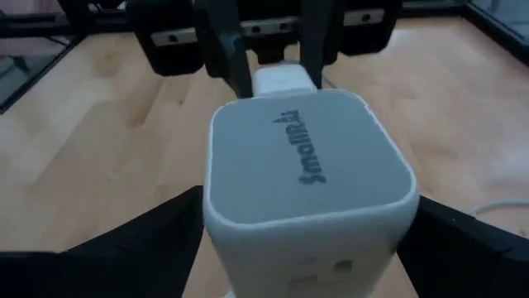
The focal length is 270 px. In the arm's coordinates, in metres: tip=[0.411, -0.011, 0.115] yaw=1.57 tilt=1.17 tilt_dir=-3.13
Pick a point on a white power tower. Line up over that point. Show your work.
White power tower: at (305, 157)
Where the gripper would land: (291, 195)
Offset right in the image ≈ 0.002 m
Offset up in the image ≈ -0.011 m (measured parallel to the ground, though from here the point appears above the landing spot)
Image right, in the arm's axes = (cos(yaw), sin(yaw)) = (cos(1.57), sin(1.57)) = (0.001, 1.000)
Image up, in the arm's axes = (-sin(yaw), cos(yaw)) = (-1.000, 0.001)
Move = offset right · image right + offset up · image up = 0.002 · (0.001, 1.000) + (-0.011) · (-1.000, 0.001) = (0.011, 0.002) m
New position = tip + move = (0.411, -0.011) + (0.011, 0.002) = (0.422, -0.009) m
Distance to move = √(0.011² + 0.002²) = 0.011 m
Lined up before moving (within 0.02 m)? 0.011 < 0.02, so yes
